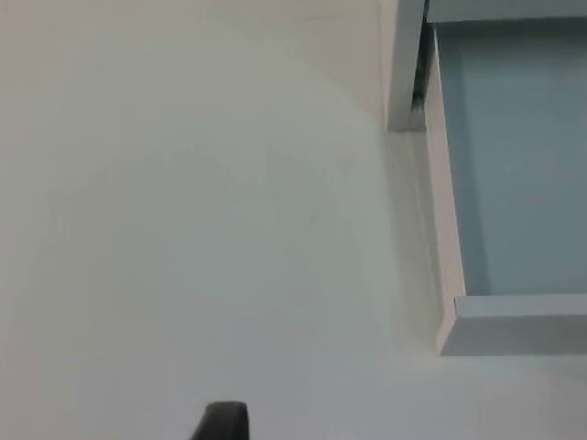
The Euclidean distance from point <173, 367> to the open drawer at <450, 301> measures 0.165 metres.
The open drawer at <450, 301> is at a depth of 0.430 metres.
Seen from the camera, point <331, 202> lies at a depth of 0.511 metres.
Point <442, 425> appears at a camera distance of 0.426 metres.
